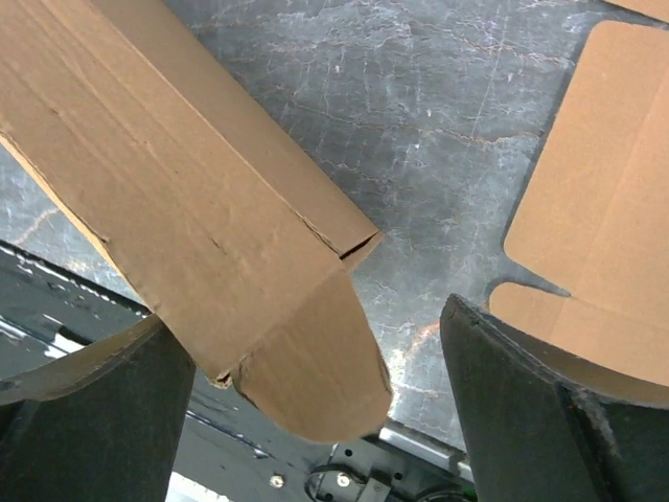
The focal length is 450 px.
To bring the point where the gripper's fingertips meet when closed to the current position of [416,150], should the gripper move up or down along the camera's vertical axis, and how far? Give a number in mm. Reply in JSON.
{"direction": "up", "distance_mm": 89}

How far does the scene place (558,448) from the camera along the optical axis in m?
0.076

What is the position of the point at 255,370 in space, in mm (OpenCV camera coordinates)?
(-21, 31, 117)

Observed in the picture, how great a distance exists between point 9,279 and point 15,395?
1.274ft

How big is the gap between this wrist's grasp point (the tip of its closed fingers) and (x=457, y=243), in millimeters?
197

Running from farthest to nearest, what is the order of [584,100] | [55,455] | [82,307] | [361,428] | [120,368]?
1. [82,307]
2. [584,100]
3. [361,428]
4. [120,368]
5. [55,455]

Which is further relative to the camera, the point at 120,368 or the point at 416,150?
the point at 416,150

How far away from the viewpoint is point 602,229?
303mm

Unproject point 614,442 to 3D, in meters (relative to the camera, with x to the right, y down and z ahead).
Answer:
(0.038, 0.026, 0.062)

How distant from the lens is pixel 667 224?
297 millimetres

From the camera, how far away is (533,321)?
0.313 metres

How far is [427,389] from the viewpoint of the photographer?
334 millimetres

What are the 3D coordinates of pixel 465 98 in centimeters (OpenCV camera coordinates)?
(9.0, -10.5, 31.3)

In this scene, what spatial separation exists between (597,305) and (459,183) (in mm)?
125

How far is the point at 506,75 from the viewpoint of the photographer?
30.7cm

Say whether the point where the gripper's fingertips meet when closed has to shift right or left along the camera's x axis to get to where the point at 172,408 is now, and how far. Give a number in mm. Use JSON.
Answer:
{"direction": "left", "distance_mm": 39}

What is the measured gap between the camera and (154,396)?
0.107 meters

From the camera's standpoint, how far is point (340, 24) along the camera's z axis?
0.321m

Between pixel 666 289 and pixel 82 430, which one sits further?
pixel 666 289

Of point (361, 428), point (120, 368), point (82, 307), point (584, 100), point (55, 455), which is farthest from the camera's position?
point (82, 307)

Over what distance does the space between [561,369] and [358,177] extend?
0.255 metres

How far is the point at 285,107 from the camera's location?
33.2 cm

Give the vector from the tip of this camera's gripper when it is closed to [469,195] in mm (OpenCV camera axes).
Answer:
(99, -56, 168)

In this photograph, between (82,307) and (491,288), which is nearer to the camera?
(491,288)

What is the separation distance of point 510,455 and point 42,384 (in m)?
0.092

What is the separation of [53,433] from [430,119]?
0.298m

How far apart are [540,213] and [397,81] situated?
13.4cm
